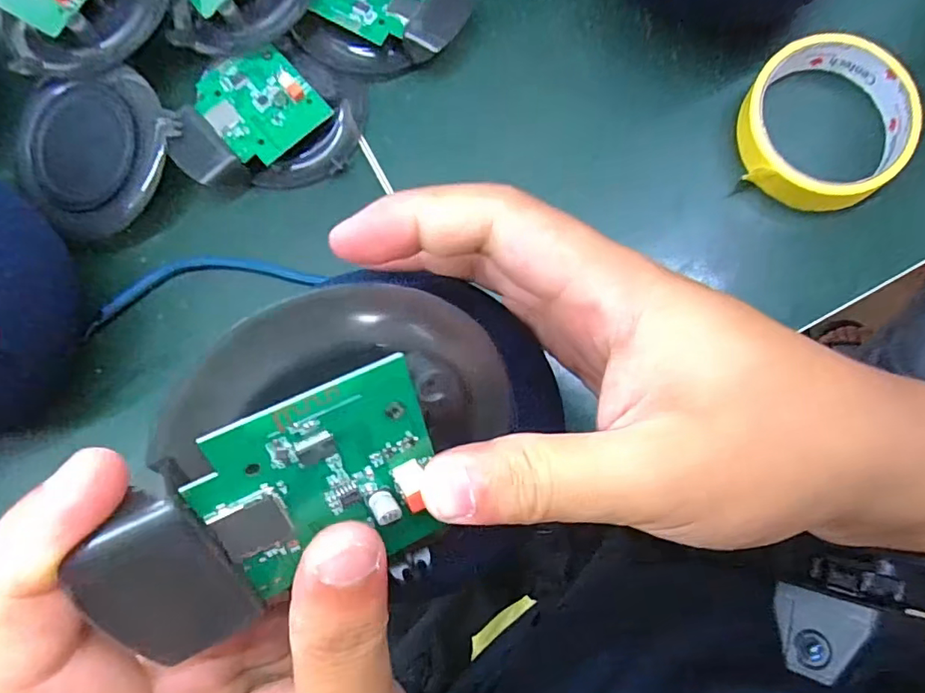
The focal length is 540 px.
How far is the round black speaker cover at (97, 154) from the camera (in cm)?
27.7
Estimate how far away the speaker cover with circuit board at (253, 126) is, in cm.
28.4
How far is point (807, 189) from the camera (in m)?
0.270
